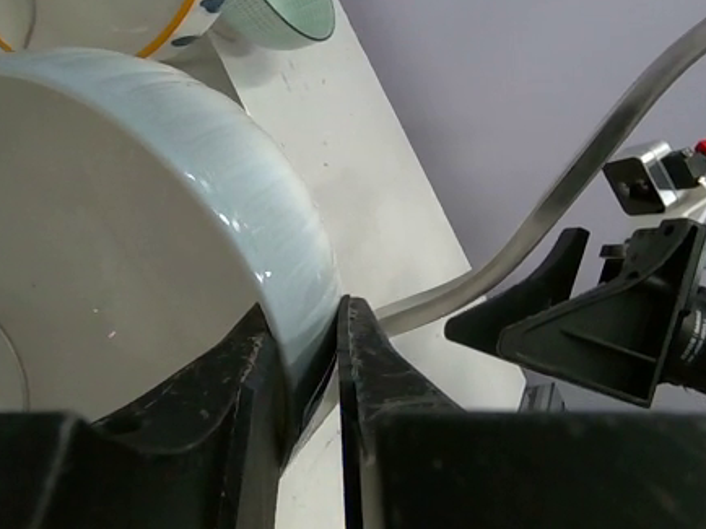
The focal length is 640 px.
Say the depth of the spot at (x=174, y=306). 182 mm
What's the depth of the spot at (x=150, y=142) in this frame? 112 mm
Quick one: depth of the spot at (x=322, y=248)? 137 mm
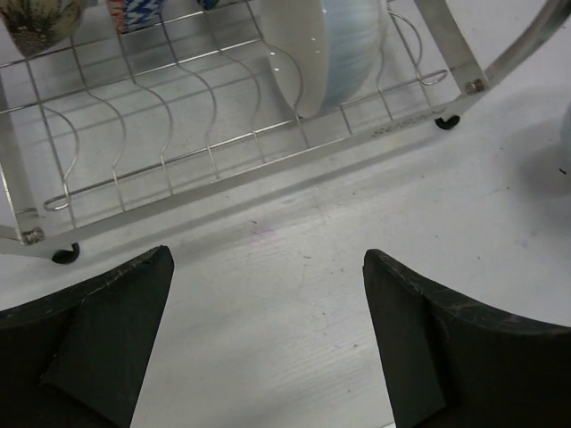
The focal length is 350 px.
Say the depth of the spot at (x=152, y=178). 321 mm
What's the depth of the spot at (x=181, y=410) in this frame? 287 mm
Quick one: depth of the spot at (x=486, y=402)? 64 mm
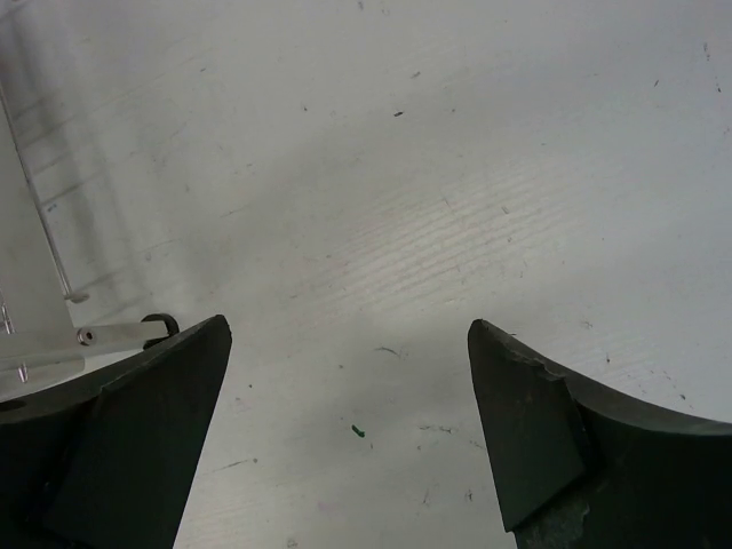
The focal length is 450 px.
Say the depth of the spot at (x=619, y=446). 63 mm
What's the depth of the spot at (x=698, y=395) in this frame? 199 mm
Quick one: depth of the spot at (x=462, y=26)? 226 mm
